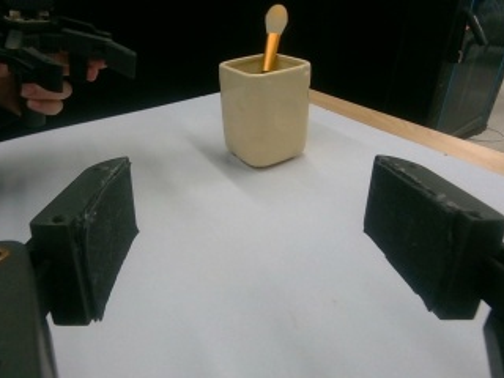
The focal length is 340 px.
Query: Based on the image, is the cup located at 265,101 more than 60 millimetres across?
Result: yes
Query: is the brush located at 274,27 down or up from the cup located at 265,101 in the photo? one word answer
Result: up
